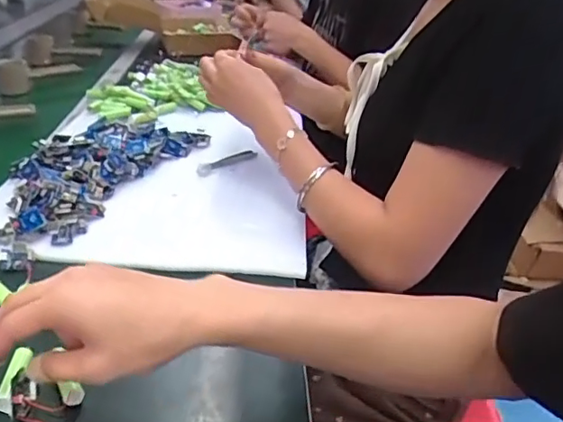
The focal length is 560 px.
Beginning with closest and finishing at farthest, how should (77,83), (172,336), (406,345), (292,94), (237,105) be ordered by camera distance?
(172,336)
(406,345)
(237,105)
(292,94)
(77,83)

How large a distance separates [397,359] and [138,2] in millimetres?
1157

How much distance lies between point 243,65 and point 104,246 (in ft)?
0.864

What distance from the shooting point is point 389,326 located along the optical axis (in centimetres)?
38.9

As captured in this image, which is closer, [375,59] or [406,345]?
[406,345]

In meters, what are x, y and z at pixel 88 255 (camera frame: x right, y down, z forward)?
(-0.195, 0.045, 0.551)

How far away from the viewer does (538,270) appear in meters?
1.718

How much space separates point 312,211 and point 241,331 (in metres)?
0.269

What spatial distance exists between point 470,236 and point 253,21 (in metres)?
0.824

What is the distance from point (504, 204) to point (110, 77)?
2.708 ft

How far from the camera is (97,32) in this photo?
1446 mm

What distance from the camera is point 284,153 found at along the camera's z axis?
0.602 m

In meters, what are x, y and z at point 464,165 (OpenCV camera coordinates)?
(0.166, -0.042, 0.520)

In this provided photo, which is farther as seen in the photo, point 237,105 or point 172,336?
point 237,105

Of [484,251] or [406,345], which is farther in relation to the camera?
[484,251]

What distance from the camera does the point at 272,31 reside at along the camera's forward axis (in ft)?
3.985

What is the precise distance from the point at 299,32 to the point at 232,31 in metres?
0.223

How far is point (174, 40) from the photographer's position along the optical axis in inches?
52.20

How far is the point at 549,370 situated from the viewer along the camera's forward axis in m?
0.355

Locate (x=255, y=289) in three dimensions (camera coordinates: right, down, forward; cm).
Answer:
(-1.8, 5.3, 37.4)

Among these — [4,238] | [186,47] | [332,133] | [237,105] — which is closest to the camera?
[4,238]

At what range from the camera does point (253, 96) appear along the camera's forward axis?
1.964 feet

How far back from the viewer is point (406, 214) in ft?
1.766
